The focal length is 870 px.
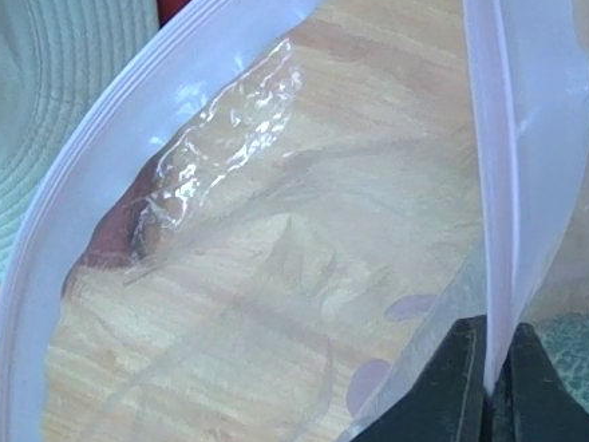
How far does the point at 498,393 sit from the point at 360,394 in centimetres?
36.9

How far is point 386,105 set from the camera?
45.5 cm

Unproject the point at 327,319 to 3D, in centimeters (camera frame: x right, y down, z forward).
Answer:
(1.9, 5.4, 47.9)

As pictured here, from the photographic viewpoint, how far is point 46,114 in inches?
16.32

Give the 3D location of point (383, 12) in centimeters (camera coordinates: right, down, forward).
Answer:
(4.7, -10.7, 44.7)

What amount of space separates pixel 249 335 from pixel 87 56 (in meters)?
0.171

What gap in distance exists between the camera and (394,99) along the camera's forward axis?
0.453 m

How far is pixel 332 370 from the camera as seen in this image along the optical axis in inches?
18.79

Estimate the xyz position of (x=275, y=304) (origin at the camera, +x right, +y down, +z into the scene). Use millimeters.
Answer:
(-9, 47, 493)

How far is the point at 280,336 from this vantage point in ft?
1.610

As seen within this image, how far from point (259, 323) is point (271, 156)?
0.306ft

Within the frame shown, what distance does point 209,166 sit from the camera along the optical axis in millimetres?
499

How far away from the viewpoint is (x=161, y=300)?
0.514 metres

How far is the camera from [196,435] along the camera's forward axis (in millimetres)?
500

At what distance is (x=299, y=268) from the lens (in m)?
0.487

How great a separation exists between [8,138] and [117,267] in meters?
0.127
